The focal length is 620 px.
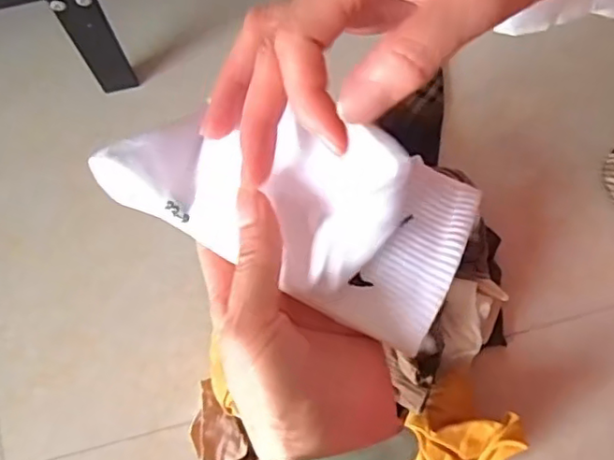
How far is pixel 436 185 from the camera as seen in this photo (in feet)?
0.917

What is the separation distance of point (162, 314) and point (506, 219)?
298 millimetres

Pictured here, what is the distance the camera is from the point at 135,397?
1.568 ft

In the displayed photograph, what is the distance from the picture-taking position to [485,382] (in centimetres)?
47.7

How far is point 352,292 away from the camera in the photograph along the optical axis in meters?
0.275

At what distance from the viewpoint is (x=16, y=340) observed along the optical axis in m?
0.481

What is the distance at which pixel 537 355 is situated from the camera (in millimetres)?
486

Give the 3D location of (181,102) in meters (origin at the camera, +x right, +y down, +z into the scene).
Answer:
(-0.113, -0.115, 0.554)

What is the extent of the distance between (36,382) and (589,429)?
1.406 ft

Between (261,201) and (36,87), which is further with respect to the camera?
(36,87)

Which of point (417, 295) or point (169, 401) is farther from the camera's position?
point (169, 401)

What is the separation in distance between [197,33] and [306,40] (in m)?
0.347

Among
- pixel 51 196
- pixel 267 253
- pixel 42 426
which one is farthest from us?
pixel 51 196

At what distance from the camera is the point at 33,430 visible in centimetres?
46.7

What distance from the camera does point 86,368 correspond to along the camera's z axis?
1.588 ft

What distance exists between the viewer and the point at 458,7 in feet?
0.672

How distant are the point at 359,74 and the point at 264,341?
0.105 meters

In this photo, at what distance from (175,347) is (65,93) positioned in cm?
24.1

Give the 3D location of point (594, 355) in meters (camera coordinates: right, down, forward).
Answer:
(0.229, 0.100, 0.489)

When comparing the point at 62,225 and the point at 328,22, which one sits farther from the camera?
the point at 62,225

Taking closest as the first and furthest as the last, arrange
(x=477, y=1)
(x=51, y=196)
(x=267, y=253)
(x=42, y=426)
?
1. (x=477, y=1)
2. (x=267, y=253)
3. (x=42, y=426)
4. (x=51, y=196)

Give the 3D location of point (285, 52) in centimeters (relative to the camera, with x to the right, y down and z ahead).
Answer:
(-0.8, -6.4, 22.3)

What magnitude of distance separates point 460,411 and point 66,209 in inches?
13.83
